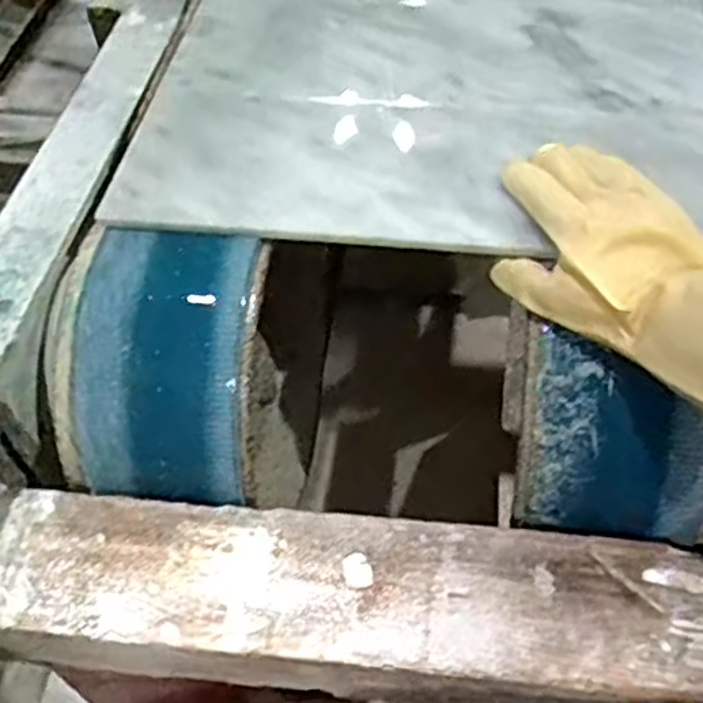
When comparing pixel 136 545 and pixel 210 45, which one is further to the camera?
pixel 210 45

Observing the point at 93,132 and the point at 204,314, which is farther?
the point at 93,132

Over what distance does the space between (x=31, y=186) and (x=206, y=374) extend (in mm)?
251

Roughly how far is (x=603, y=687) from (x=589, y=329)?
0.687ft

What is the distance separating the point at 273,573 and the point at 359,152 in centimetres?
30.3

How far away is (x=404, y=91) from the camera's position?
0.651 m

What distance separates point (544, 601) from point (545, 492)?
0.068 metres

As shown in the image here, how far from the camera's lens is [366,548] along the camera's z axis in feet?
1.743

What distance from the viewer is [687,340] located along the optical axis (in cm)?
43.3

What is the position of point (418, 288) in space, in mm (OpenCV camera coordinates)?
(119, -112, 1458)

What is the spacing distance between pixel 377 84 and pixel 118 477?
14.20 inches

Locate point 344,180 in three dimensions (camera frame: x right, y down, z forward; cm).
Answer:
(-0.5, -12.3, 58.6)

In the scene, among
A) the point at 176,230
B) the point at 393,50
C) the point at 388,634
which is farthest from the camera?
the point at 393,50

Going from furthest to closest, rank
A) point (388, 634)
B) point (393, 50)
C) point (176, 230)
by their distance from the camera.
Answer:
point (393, 50) > point (176, 230) > point (388, 634)

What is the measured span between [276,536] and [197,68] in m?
0.386

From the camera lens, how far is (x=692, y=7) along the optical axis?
69.1cm

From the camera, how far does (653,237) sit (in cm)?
49.1

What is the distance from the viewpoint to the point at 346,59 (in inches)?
26.51

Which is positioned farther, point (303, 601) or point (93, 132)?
point (93, 132)

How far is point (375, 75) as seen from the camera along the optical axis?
658mm

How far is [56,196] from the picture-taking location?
649mm

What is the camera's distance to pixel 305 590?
0.519 m

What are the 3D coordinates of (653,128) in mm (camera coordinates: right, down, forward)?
(230, -170, 614)
